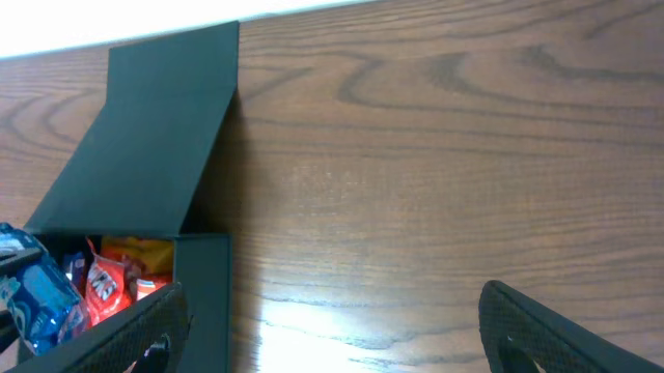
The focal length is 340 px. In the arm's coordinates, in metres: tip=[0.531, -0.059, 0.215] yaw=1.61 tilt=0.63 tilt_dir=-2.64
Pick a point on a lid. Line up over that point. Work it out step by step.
Lid: pixel (122, 188)
Going straight down, the gripper lands at: (405, 253)
Offset right in the picture ≈ -0.273 m
Offset up in the picture ≈ 0.060 m
Picture right, in the arm's axes = (cos(yaw), sin(yaw)) = (cos(1.61), sin(1.61)) = (-0.039, 0.999)
Picture up, in the arm's axes = (-sin(yaw), cos(yaw)) = (-0.999, -0.039)
Move = offset right × picture right + offset up × picture up = -0.273 × (-0.039, 0.999) + 0.060 × (-0.999, -0.039) = (-0.049, -0.275) m
New position = tip + move = (0.531, -0.059) + (-0.049, -0.275) = (0.482, -0.334) m
Distance to move = √((-0.049)² + (-0.275)²) = 0.279 m
Lined up before moving (within 0.02 m)? 0.279 ≥ 0.02, so no
